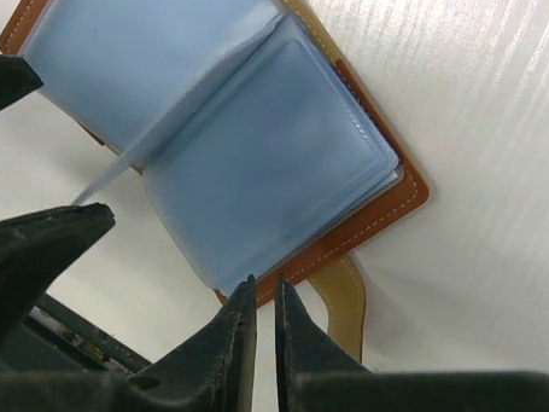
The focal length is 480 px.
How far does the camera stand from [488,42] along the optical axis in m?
0.148

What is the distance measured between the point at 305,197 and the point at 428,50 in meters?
0.064

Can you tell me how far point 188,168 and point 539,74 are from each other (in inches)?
5.07

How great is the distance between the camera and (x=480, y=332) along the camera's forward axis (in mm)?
168

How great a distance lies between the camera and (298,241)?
17.6cm

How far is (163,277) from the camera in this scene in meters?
0.233

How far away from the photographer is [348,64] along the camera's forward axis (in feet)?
0.547

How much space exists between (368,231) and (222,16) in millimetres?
93

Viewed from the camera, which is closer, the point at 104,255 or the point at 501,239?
the point at 501,239

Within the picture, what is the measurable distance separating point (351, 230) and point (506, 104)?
6.5cm

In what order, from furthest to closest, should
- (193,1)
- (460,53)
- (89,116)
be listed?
1. (89,116)
2. (193,1)
3. (460,53)

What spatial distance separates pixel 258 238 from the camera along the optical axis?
0.602ft

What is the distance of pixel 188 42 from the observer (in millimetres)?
179

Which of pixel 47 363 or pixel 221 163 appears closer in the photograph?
pixel 221 163

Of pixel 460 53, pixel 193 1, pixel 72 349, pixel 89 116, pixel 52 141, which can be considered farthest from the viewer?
pixel 72 349

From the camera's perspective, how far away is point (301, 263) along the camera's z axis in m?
0.184

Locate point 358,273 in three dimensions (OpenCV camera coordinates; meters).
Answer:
(0.033, 0.026, 0.183)

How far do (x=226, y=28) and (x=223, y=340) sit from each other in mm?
119

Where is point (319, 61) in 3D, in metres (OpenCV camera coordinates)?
(0.015, -0.049, 0.162)

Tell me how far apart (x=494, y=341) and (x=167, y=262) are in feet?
0.484

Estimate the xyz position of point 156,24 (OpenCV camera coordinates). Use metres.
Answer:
(-0.044, -0.067, 0.180)

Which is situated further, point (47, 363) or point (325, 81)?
point (47, 363)

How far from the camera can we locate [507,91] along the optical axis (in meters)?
0.148
